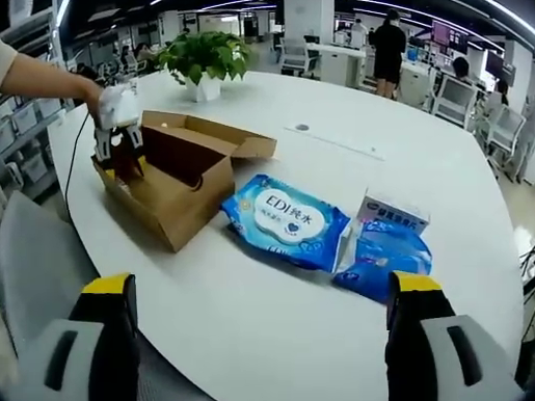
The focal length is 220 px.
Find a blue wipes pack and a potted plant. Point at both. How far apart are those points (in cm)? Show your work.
Blue wipes pack: pixel (284, 221), depth ≈ 30.9 cm
Potted plant: pixel (201, 59), depth ≈ 68.3 cm
Offset across the image ≈ 55.5 cm
Depth offset = 68.3 - 30.9 = 37.4 cm
Straight-line distance = √(offset across the image² + depth offset²) = √(55.5² + 37.4²) = 66.9 cm
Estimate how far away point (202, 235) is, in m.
0.337
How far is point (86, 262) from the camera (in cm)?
28.5
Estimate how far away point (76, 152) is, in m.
0.593
